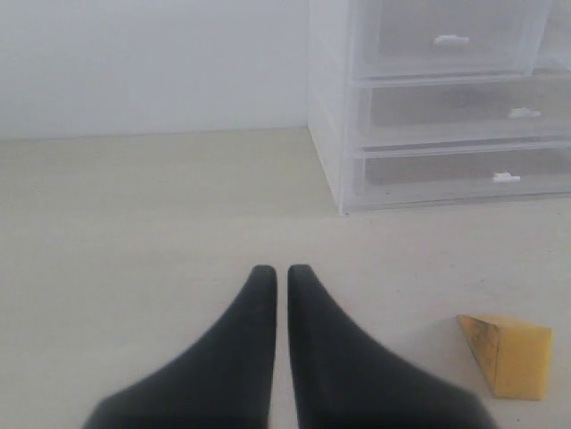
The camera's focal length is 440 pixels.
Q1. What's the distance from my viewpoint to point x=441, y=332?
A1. 34.9 cm.

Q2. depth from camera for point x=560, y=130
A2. 45.5 cm.

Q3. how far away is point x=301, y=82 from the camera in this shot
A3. 64.8 cm.

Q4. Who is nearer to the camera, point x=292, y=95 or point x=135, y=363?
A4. Point x=135, y=363.

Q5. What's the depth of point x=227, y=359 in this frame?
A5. 7.0 cm.

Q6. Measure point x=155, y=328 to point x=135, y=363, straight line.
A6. 3.4 cm.

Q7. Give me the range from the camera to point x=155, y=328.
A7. 35.9 cm.

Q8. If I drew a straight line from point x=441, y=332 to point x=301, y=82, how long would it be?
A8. 41.7 cm.

